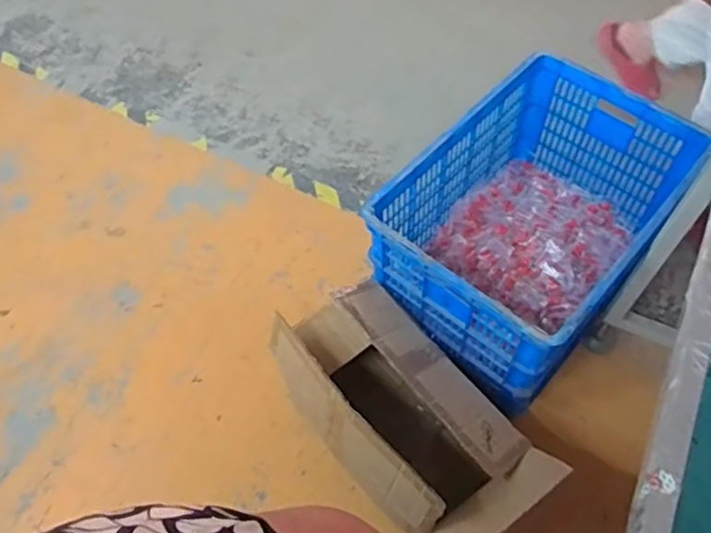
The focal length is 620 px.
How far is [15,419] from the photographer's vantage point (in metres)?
1.405

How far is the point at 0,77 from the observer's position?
2064mm

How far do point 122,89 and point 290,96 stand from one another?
21.29 inches

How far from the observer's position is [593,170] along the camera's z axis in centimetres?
152.6

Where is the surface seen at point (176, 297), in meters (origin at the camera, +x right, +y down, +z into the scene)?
(-0.431, 0.075, 1.532)

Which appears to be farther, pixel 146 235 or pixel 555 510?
pixel 146 235

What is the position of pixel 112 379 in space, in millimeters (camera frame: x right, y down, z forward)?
(-542, 253, 1429)

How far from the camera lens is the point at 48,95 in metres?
2.015

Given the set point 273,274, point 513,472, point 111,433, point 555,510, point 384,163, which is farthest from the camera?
point 384,163

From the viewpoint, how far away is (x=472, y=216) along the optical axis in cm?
147.4

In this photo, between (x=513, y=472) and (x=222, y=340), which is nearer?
(x=513, y=472)

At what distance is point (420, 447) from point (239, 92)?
1224 millimetres

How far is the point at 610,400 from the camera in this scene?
1251mm

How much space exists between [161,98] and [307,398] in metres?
1.222

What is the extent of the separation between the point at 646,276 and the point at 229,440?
90.7 centimetres

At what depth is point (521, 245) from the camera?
1.424m

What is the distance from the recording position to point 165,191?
1.713 m

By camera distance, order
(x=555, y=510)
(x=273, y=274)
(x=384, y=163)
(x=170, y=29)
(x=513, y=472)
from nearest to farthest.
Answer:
1. (x=513, y=472)
2. (x=555, y=510)
3. (x=273, y=274)
4. (x=384, y=163)
5. (x=170, y=29)

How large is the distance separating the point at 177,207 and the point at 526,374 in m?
1.017

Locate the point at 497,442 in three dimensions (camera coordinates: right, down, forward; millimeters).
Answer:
(247, 306, 1073)

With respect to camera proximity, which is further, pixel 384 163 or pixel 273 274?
pixel 384 163

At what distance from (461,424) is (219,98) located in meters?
1.303

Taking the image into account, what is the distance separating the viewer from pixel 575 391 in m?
1.325
